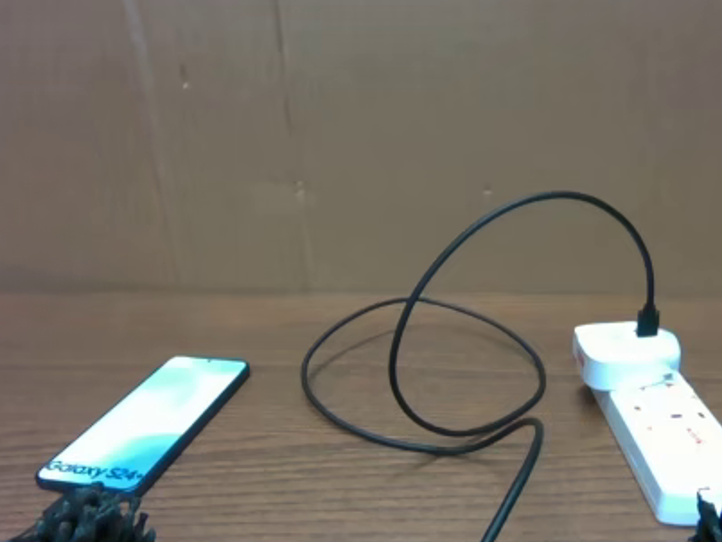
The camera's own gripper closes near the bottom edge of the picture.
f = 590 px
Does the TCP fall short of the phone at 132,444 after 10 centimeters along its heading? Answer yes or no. yes
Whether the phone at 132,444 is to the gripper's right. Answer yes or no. no
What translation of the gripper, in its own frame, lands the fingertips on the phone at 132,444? left: 20.6 centimeters, then down: 17.3 centimeters, then forward: 25.0 centimeters
